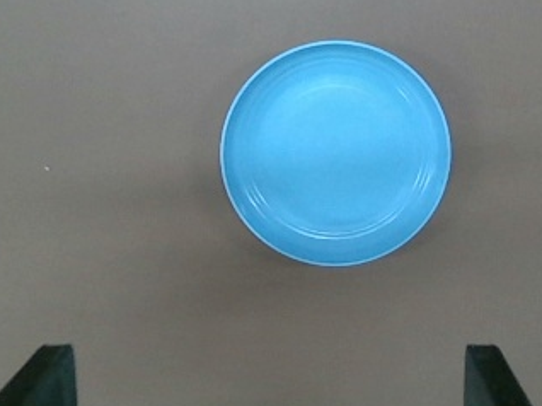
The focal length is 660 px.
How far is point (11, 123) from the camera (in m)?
0.580
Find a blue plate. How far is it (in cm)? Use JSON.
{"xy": [336, 152], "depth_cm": 58.3}
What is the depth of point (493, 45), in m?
0.581
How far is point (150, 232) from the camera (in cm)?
59.6
